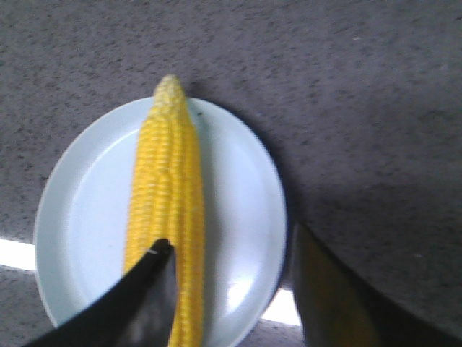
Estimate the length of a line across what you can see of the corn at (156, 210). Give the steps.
Real size ≈ 4.3 cm
Endpoints: (129, 210), (202, 211)
Apparent size = √((202 - 129)² + (211 - 210)²) = 73 px
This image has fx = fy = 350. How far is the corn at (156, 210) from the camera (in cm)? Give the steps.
Distance from the camera = focal length · real size / apparent size = 350 · 4.3 / 73 = 20.6 cm
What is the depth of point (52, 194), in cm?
26.7
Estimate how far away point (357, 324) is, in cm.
7.6
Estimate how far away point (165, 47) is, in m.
0.282
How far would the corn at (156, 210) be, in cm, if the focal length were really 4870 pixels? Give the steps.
Distance from the camera = focal length · real size / apparent size = 4870 · 4.3 / 73 = 286.9 cm
